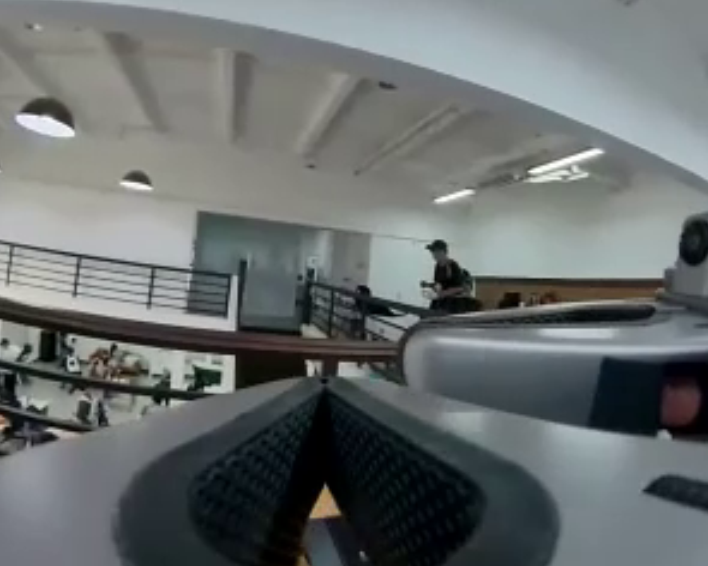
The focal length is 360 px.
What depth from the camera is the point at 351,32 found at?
117.9 centimetres

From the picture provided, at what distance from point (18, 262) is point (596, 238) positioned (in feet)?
29.376

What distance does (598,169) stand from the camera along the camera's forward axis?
4.099 meters

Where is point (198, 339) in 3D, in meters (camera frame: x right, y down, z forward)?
(-0.513, 0.201, 1.163)

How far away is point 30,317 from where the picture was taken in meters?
0.951

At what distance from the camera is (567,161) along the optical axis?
13.131 feet

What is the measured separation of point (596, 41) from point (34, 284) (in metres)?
7.651

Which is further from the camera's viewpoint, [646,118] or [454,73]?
[646,118]

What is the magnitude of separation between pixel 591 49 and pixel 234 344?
8.157ft

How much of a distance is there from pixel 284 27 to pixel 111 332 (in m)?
1.228

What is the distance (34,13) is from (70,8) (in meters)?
0.194

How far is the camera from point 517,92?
4.785 feet

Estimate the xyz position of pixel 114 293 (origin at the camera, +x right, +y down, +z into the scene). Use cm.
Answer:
(-404.8, 33.2, 551.3)

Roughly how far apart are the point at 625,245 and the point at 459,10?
4.405 meters

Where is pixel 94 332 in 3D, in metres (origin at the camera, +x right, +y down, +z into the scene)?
(-0.827, 0.193, 1.032)

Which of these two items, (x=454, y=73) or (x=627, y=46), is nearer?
(x=454, y=73)

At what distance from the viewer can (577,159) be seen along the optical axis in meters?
3.897

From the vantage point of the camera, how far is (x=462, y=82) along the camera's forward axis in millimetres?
1390

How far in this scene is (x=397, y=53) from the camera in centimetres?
124.6

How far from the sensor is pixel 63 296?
16.696 feet
